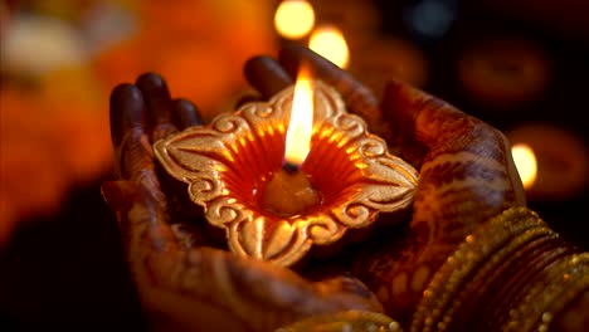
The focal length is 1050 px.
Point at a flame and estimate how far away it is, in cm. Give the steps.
Position in the image: (300, 121)
Edges: (295, 164), (306, 71)
Apparent size = √((306 − 295)² + (164 − 71)²) = 94 px
True size ≈ 3.5 cm
Distance from the camera = focal length × true size ÷ apparent size = 1050 × 3.5 ÷ 94 = 39.1 cm
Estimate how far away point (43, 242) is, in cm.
50.4
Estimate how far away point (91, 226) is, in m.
0.509
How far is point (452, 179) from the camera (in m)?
0.374
